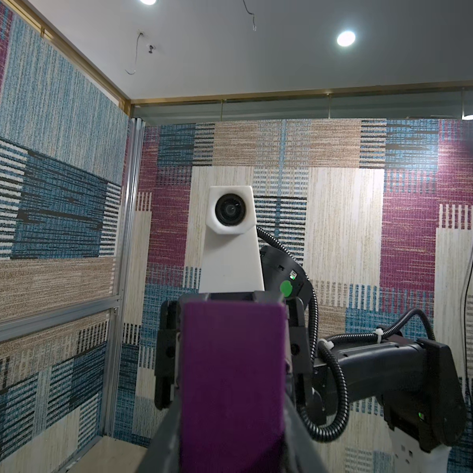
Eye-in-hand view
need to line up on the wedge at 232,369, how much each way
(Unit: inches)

Right 0.0 in / up 0.9 in.

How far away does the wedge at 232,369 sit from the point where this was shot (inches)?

2.9 in.

